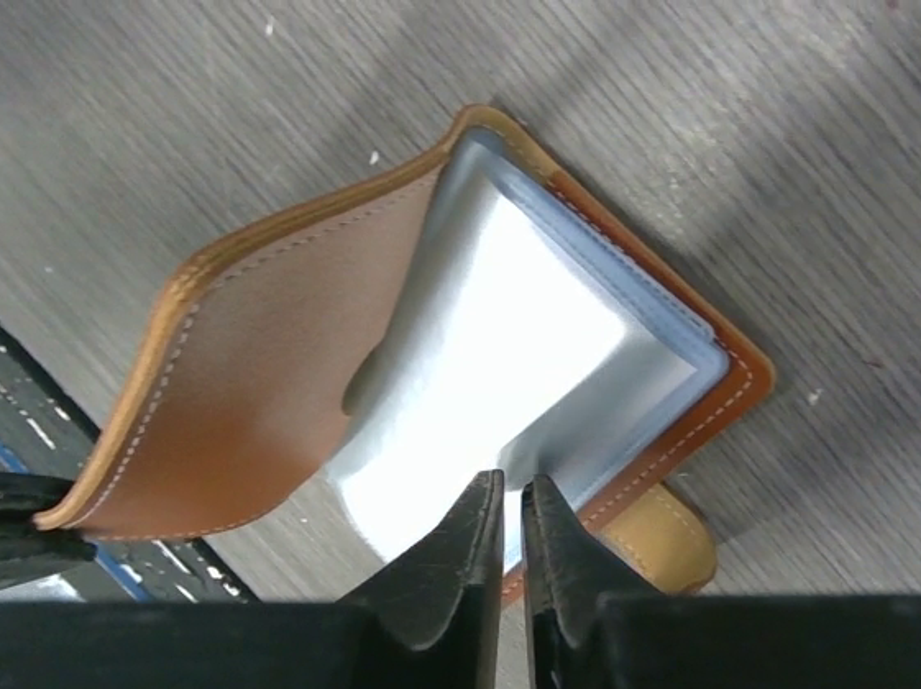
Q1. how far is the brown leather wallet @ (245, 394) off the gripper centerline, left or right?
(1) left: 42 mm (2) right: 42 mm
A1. 1

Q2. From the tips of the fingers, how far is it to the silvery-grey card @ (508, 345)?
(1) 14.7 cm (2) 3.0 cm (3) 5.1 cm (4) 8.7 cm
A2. 2

